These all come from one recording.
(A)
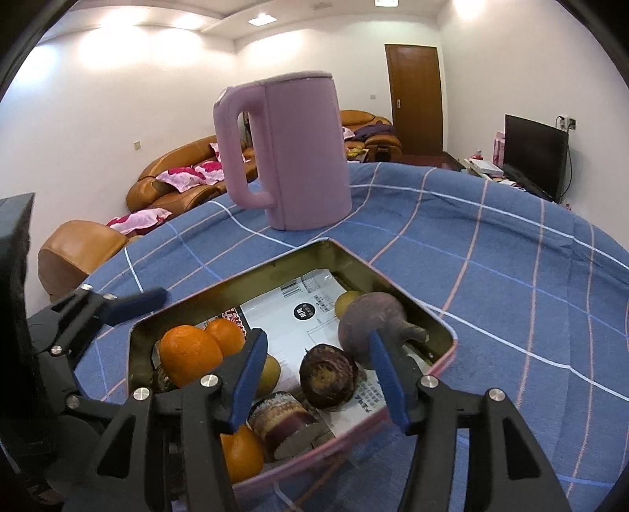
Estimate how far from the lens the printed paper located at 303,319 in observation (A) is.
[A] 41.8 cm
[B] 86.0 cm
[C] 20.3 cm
[C] 20.3 cm
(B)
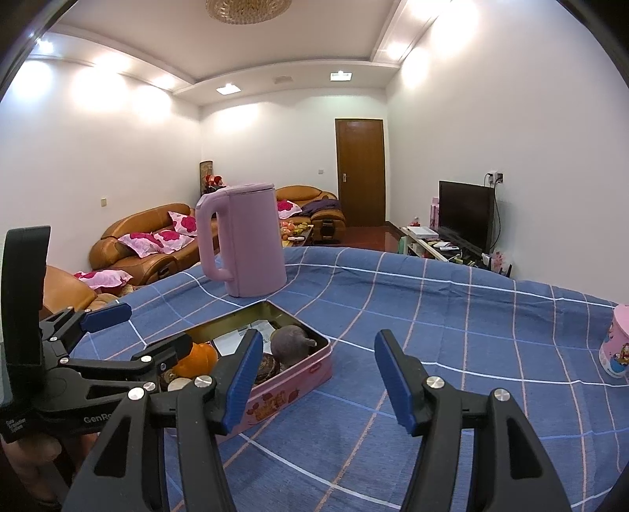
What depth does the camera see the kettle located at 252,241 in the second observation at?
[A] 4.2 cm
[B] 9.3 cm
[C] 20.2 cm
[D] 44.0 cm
[D] 44.0 cm
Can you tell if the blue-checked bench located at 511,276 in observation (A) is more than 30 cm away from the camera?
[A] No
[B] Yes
[A] No
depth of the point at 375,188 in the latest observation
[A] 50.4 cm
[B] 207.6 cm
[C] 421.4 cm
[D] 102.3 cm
[C] 421.4 cm
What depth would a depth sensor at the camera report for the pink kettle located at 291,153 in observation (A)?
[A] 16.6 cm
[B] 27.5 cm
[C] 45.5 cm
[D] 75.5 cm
[B] 27.5 cm
